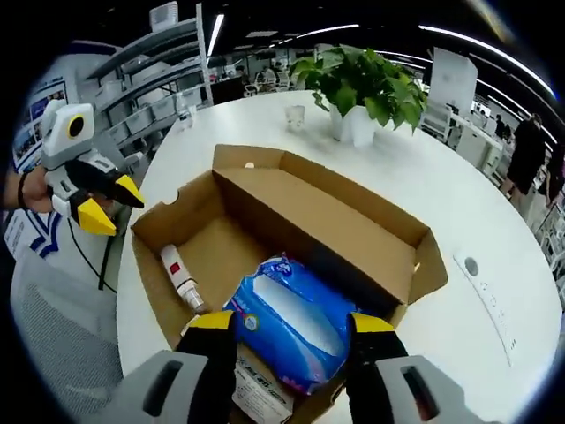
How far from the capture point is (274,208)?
0.19 meters

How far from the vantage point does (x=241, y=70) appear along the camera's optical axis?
3922 mm

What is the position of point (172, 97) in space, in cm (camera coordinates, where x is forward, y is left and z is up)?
(134.2, 127.3, 139.3)

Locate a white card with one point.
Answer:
[258,394]

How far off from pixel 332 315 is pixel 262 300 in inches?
2.44

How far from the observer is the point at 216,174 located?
0.811 feet

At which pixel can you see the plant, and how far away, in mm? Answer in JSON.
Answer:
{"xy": [368, 86], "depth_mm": 318}

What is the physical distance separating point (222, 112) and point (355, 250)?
109.1cm

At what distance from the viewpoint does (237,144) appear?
0.52m

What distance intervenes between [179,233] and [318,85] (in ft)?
1.54

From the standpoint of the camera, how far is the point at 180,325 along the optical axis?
0.15 m

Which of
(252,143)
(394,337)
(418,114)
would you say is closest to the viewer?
(394,337)

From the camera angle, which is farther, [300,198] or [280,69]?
[280,69]

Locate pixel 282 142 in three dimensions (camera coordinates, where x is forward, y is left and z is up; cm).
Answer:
(50.4, 2.6, 24.5)

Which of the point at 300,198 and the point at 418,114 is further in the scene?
the point at 418,114

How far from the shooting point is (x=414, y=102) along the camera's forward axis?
1.014ft

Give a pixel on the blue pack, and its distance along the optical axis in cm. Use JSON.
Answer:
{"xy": [291, 321], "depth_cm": 14.2}

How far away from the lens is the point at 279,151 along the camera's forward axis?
340 millimetres

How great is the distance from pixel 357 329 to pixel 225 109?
122.6 centimetres

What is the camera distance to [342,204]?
287mm
